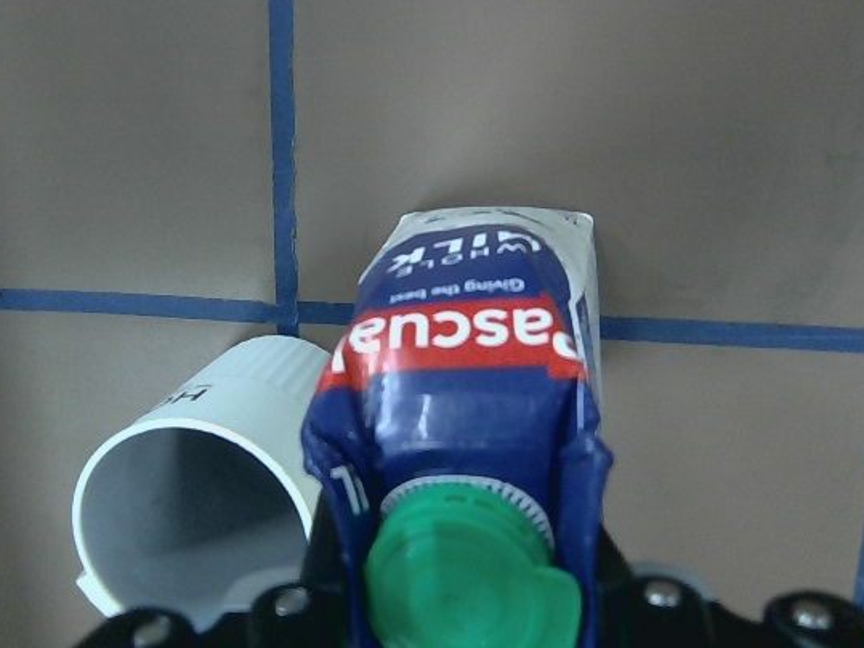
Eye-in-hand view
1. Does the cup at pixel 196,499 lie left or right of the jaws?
left
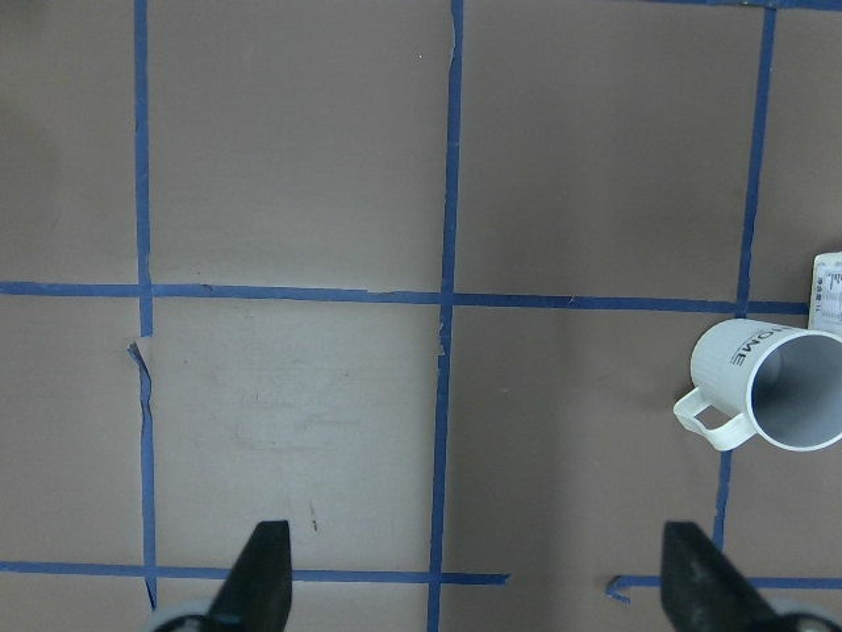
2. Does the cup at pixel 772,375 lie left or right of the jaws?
right
